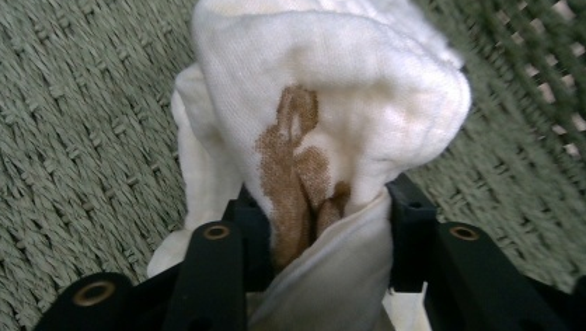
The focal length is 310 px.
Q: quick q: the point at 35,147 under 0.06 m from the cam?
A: No.
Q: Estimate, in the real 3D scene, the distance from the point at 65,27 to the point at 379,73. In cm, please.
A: 13.9 cm or so.
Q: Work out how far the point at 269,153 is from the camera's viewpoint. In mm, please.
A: The point at 269,153 sits about 79 mm away.
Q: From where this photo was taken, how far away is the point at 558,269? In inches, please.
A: It's roughly 5.0 in from the lens.
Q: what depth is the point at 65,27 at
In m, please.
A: Roughly 0.132 m.
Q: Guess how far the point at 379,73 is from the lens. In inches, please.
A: 2.9 in, roughly.
